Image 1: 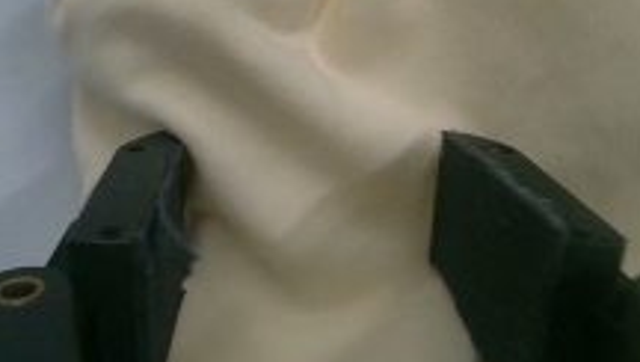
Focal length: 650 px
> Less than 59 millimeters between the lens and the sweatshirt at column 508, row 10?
Nope.
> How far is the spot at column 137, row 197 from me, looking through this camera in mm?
About 86 millimeters.
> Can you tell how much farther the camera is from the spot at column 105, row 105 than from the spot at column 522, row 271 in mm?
About 25 millimeters.
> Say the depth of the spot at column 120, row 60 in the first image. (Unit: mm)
About 110 millimeters.
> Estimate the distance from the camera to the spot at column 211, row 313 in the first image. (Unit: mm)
About 103 millimeters.
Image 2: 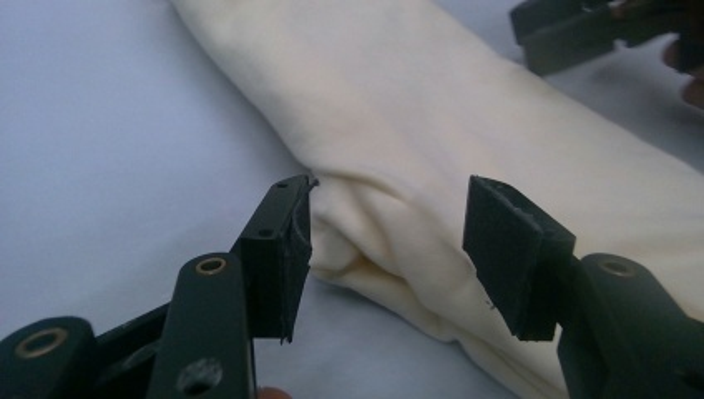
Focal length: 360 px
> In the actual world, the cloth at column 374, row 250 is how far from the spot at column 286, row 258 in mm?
About 48 millimeters.
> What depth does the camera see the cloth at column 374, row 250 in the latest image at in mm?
About 120 millimeters.
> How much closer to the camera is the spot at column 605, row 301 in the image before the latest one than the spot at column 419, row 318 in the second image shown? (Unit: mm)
36 millimeters.
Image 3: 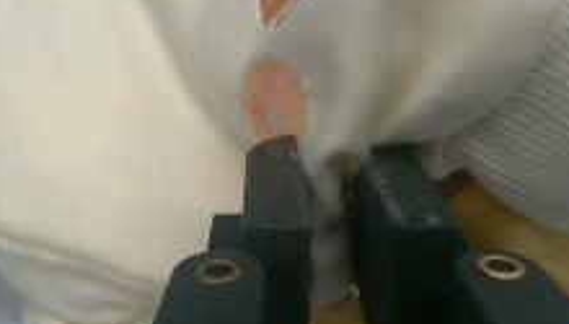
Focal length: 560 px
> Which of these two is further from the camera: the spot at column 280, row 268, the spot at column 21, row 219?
The spot at column 21, row 219.
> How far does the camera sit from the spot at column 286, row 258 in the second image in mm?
About 78 millimeters.
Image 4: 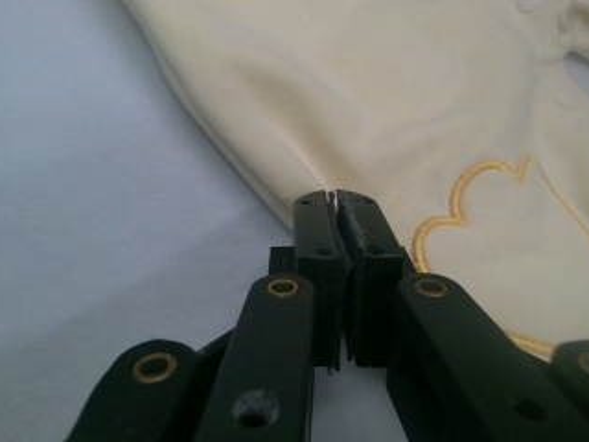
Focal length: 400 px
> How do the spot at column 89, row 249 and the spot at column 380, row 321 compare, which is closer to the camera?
The spot at column 380, row 321.
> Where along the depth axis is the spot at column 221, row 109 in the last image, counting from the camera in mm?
About 111 millimeters.
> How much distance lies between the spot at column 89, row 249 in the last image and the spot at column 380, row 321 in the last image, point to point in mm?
About 74 millimeters.
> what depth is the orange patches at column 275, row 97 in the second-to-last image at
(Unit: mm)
About 102 millimeters.
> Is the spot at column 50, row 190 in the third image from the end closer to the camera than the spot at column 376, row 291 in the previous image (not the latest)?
Nope.
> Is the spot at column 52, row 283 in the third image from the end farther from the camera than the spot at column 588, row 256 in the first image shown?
Yep.
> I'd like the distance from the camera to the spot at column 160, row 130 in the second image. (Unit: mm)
About 160 millimeters.
